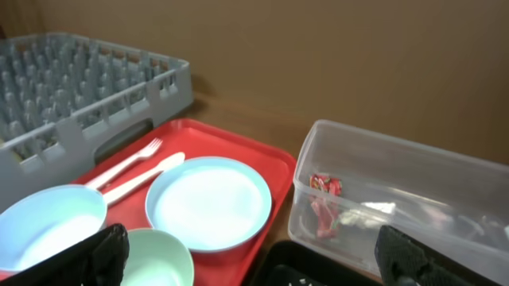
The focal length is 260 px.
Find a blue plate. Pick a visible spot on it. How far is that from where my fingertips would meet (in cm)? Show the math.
Where the fingertips would meet: at (251, 236), depth ~ 9.5 cm
Blue plate: at (209, 201), depth ~ 39.9 cm
Forward = object depth - fingertip depth = 39.9 - 9.5 = 30.4 cm
Right of the fingertips ~ -6.5 cm
Down from the fingertips ~ 5.7 cm
Distance = sqrt(forward**2 + right**2 + down**2) = sqrt(30.4**2 + (-6.5)**2 + 5.7**2) = 31.6 cm
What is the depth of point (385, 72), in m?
0.523
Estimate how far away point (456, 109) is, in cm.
50.5
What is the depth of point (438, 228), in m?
0.389
